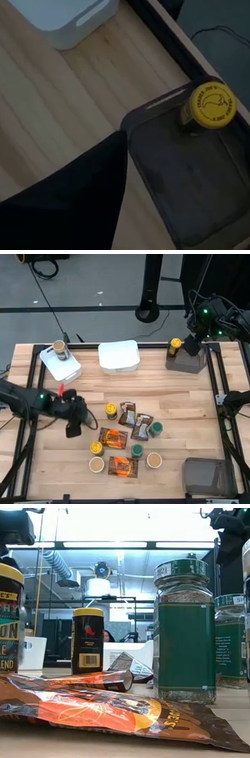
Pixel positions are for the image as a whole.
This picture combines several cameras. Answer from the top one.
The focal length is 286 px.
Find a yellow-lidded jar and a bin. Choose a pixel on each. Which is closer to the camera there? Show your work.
Yellow-lidded jar: at (209, 106), depth ≈ 29.9 cm
Bin: at (186, 180), depth ≈ 38.6 cm
Comparison: 29.9 < 38.6
Closer to the camera: yellow-lidded jar
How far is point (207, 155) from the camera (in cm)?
39.8
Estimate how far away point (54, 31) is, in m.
0.334
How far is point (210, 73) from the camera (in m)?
0.420
